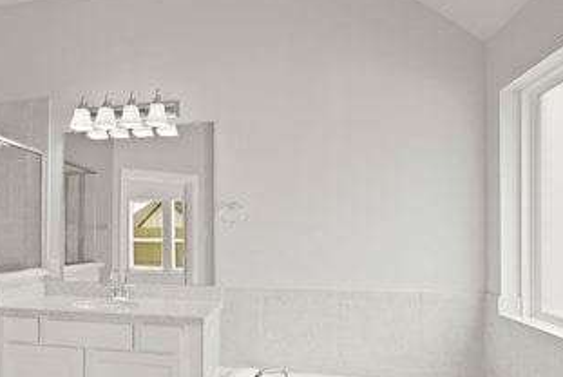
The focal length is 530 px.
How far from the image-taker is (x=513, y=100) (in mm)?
2968

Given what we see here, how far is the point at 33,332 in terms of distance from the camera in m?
2.59

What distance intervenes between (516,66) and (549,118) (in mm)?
291

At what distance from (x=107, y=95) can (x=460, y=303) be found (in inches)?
94.0

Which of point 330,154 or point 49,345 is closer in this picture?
point 49,345

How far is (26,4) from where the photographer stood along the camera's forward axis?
3405 millimetres

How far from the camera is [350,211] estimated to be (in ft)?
10.4

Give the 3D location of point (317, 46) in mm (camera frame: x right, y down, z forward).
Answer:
(174, -807, 3254)

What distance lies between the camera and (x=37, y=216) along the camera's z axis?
316 centimetres

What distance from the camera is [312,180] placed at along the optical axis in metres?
3.19

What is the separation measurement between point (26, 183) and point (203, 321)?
1469 millimetres

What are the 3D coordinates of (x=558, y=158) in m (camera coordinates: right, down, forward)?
(1.19, -0.12, 2.73)

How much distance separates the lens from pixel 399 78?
3206 mm

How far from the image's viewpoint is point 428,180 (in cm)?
317

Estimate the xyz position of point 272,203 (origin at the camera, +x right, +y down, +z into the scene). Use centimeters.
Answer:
(-7, 10, 318)

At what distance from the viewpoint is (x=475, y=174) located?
315 cm

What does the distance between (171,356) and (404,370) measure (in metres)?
1.31

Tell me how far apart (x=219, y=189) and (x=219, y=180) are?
5cm

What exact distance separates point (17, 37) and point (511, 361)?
3.45m

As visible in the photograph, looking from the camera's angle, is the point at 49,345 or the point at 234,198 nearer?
the point at 49,345

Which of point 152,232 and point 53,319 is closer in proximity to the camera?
point 53,319
